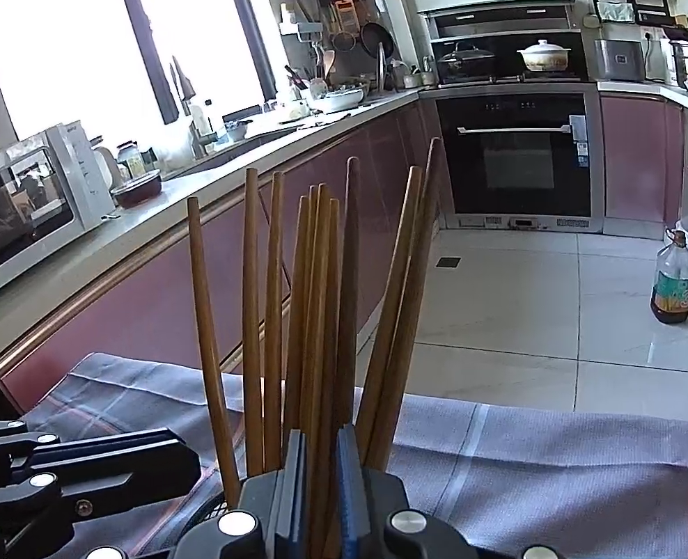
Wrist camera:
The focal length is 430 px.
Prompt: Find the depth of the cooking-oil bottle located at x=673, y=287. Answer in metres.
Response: About 1.210 metres

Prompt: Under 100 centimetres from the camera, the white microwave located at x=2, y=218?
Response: Yes

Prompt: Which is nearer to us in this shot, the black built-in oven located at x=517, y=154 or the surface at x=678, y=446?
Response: The surface at x=678, y=446

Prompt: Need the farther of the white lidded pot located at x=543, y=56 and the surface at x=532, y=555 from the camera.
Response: The white lidded pot located at x=543, y=56

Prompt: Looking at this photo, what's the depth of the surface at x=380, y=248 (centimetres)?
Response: About 169.7 centimetres

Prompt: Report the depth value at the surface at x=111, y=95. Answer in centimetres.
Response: About 131.7 centimetres

